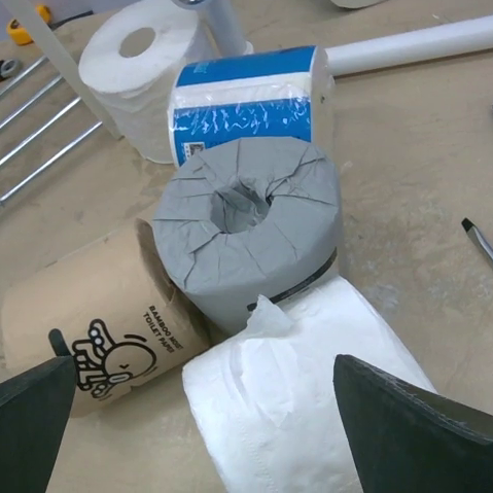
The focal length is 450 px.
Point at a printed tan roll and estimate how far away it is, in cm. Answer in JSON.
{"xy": [104, 296], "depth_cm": 28.0}
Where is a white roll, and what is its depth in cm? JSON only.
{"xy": [152, 39], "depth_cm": 39.0}
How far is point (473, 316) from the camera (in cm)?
28.9
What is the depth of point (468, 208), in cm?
32.1
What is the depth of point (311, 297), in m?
0.234
